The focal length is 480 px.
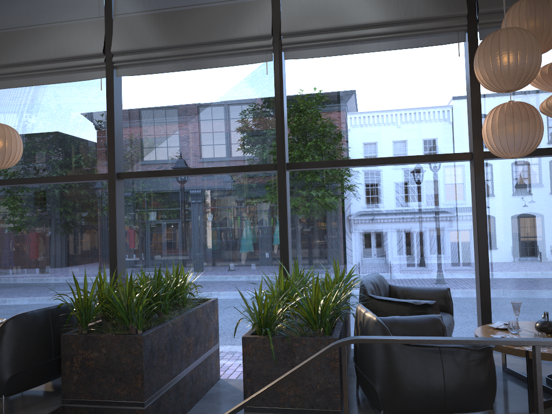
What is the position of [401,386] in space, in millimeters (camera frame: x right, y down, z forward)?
(766, 1091, 2910)

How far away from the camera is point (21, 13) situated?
19.8 ft

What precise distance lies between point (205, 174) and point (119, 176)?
1.05 meters

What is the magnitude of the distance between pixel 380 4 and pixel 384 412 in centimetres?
412

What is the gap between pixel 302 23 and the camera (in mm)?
5288

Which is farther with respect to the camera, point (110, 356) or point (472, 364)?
point (110, 356)

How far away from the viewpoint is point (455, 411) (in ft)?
9.54

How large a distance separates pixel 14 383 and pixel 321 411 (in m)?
2.25

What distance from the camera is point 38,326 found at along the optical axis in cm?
372

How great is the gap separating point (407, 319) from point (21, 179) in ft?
16.2

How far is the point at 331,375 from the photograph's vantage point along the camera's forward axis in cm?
335

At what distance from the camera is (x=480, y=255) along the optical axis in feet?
16.0

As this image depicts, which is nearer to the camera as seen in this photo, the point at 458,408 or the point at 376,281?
the point at 458,408

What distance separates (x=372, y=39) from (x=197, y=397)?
4130 mm

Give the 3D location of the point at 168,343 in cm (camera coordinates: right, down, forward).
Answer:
(-91, 117, 408)

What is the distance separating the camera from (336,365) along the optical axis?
3.34m

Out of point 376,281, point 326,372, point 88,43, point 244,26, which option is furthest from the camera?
point 88,43

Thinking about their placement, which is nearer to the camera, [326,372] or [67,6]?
[326,372]

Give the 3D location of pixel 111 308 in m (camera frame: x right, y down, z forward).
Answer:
(-1.28, 0.78, 3.70)

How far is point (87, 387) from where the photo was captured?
12.2 feet

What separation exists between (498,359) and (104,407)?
3.53 meters

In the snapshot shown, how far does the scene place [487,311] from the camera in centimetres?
486

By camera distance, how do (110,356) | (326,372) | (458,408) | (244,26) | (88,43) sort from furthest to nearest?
(88,43) → (244,26) → (110,356) → (326,372) → (458,408)
